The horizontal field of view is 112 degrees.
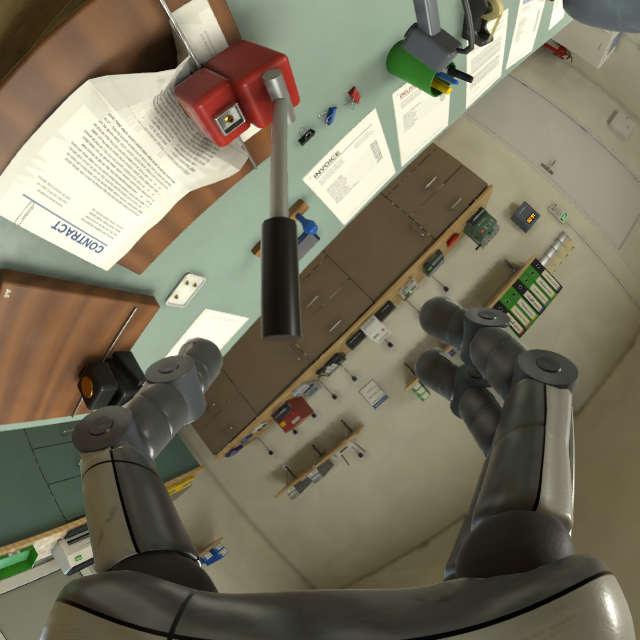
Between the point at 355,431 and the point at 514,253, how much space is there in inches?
79.52

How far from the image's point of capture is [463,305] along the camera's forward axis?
2.518 metres

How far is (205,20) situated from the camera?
0.208 meters

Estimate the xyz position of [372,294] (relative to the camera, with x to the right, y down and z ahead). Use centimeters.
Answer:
(35.3, -17.1, 216.8)

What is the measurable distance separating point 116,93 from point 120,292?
0.327m

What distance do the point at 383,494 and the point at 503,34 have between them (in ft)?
10.198

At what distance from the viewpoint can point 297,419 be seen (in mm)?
2390

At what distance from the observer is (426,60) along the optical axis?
122 mm

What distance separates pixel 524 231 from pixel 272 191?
2.874 meters

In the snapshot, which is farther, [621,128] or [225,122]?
[621,128]

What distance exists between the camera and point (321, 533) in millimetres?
2727

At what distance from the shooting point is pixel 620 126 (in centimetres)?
193.6

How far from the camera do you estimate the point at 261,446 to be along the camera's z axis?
297.9 centimetres

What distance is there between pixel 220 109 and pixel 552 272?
291.5 cm

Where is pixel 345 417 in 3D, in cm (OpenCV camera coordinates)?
(22.2, 85.1, 275.4)

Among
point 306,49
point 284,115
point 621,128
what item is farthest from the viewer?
point 621,128

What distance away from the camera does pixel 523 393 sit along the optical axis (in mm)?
61

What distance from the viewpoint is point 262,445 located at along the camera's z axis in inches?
117.19

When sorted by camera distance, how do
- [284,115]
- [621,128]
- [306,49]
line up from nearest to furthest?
[284,115] → [306,49] → [621,128]

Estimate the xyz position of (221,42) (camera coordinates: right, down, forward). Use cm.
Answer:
(-10.2, -28.8, 24.1)

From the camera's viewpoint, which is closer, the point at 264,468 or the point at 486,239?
the point at 486,239

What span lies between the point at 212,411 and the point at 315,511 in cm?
140.2

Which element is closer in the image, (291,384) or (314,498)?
(291,384)
